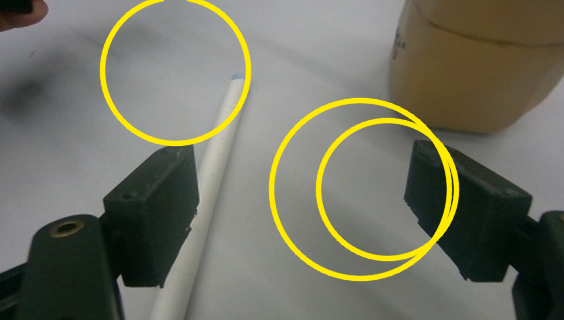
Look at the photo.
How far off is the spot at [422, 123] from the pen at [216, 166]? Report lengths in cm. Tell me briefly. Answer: ~10.6 centimeters
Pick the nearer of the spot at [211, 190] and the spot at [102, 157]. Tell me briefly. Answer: The spot at [211, 190] is the nearer one.
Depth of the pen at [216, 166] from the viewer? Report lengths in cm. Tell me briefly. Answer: Close to 14.6 centimeters.
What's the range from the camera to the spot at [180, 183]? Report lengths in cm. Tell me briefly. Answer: About 8.3 centimeters from the camera.
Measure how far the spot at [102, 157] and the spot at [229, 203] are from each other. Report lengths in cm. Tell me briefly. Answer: That's roughly 8.6 centimeters.
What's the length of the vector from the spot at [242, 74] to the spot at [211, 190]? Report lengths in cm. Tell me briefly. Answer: 7.9 centimeters or so.
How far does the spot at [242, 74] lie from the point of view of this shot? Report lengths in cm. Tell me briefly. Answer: Depth: 17.9 centimeters.
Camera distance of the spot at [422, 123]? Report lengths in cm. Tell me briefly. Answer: Roughly 14.5 centimeters from the viewpoint.
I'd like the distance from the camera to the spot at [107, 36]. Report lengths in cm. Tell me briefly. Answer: It's 23.4 centimeters away.
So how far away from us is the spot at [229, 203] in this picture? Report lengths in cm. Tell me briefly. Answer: The depth is 14.4 centimeters.
